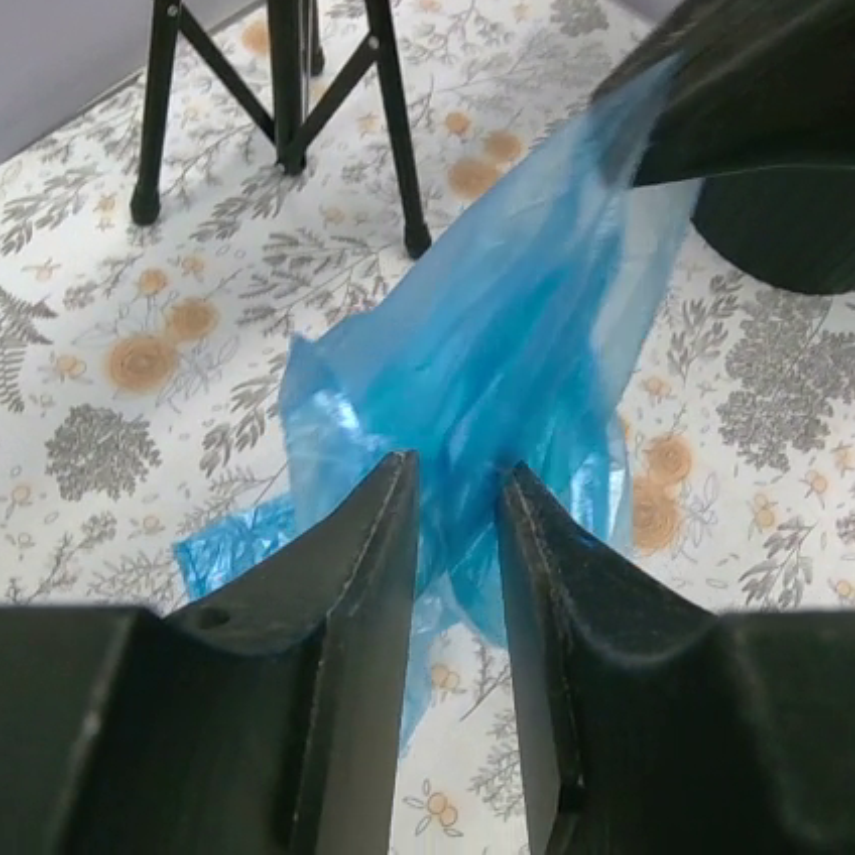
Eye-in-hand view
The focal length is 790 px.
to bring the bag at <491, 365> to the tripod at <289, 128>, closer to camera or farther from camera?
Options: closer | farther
farther
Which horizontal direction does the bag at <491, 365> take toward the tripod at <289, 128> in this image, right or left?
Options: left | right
left
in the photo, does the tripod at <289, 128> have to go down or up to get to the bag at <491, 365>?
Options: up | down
down
